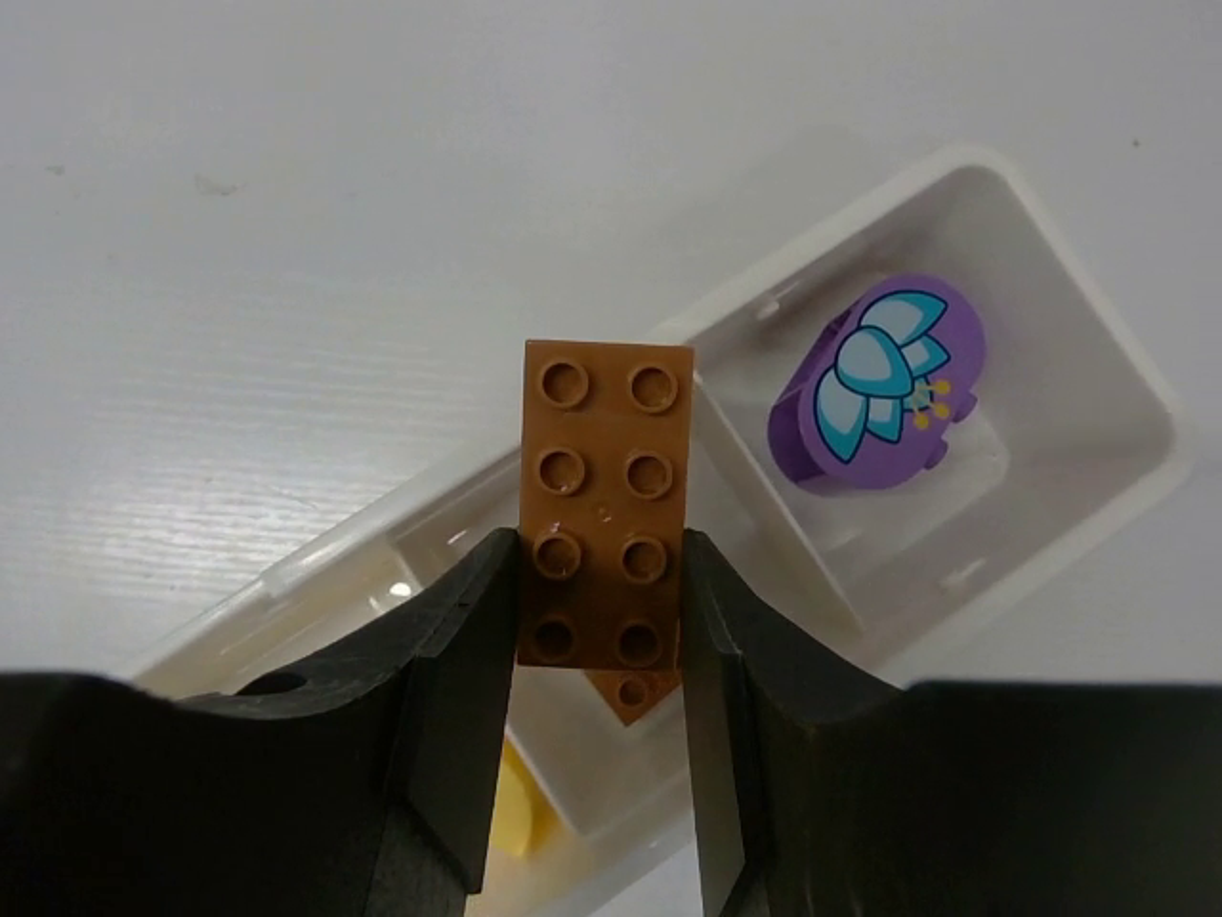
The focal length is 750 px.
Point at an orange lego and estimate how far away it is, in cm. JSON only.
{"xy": [604, 405], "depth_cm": 13.8}
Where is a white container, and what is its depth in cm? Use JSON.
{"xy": [898, 574], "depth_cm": 22.5}
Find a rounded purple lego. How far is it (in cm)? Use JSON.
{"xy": [863, 415], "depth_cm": 19.6}
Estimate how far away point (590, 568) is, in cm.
14.0
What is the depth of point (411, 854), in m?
0.074
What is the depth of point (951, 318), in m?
0.201
